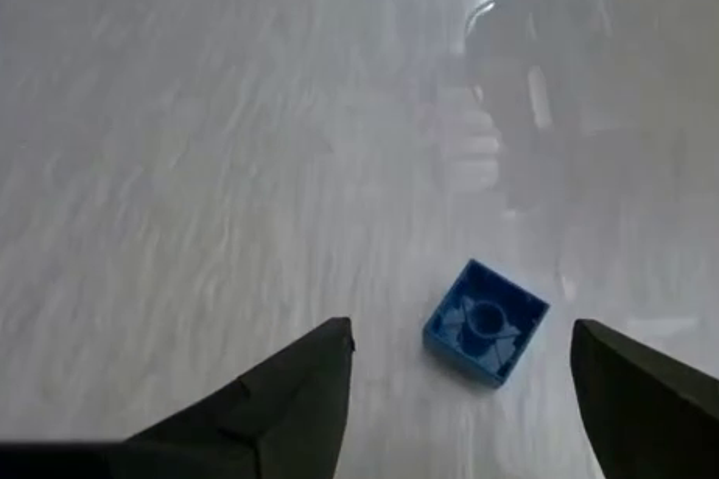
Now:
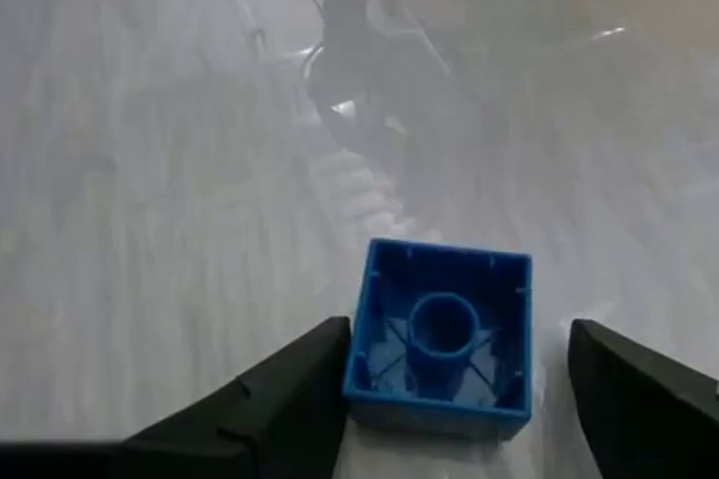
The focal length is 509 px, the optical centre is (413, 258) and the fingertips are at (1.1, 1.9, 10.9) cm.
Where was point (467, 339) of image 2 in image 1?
[496, 331]
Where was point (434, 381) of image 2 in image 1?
[472, 345]
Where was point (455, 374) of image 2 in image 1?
[484, 345]
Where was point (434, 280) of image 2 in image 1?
[494, 293]
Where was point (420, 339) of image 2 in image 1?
[472, 321]
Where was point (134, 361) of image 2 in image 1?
[321, 276]
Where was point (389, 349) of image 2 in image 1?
[458, 314]
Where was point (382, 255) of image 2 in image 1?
[472, 269]
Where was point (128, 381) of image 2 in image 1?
[316, 287]
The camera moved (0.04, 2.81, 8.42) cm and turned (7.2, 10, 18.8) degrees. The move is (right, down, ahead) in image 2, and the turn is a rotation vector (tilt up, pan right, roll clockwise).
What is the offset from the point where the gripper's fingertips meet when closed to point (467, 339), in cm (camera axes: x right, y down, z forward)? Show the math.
In image 1: (496, 331)
Lens distortion: small
Corrected for the turn = (496, 331) rotated by (-7.2, -10, -18.8) degrees = (438, 378)
Parallax in y = 378 - 339 = 39 px
Pixels from centre = 378 - 258 = 120 px
Depth = (focal length · move down - pixels from centre · move ahead) / parallax = (509 · 2.81 - 120 · 8.42) / 39 = (1430.29 - 1010.4) / 39 = 419.89 / 39 = 10.8 cm
Right of the camera = (x - centre x) · depth / focal length = (467 - 413) · 10.8 / 509 = 1.1 cm
Down from the camera = (y - centre y) · depth / focal length = (339 - 258) · 10.8 / 509 = 1.7 cm
Offset = (right, down, depth) - fingertips = (1.1, 1.7, 10.8) - (1.1, 1.9, 10.9) = (0.0, -0.2, -0.1) cm
Would the fingertips close on that exact spot? yes
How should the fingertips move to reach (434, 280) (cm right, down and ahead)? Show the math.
In image 1: (494, 293)
Lens distortion: small
Corrected for the turn = (494, 293) rotated by (-7.2, -10, -18.8) degrees = (424, 342)
Parallax in y = 342 - 280 = 62 px
Pixels from centre = 342 - 258 = 84 px
Depth = (focal length · move down - pixels from centre · move ahead) / parallax = (509 · 2.81 - 84 · 8.42) / 62 = (1430.29 - 707.28) / 62 = 723.01 / 62 = 11.7 cm
Right of the camera = (x - centre x) · depth / focal length = (434 - 413) · 11.7 / 509 = 0.5 cm
Down from the camera = (y - centre y) · depth / focal length = (280 - 258) · 11.7 / 509 = 0.5 cm
Offset = (right, down, depth) - fingertips = (0.5, 0.5, 11.7) - (1.1, 1.9, 10.9) = (-0.6, -1.4, 0.8) cm
Would the fingertips close on that exact spot? maybe
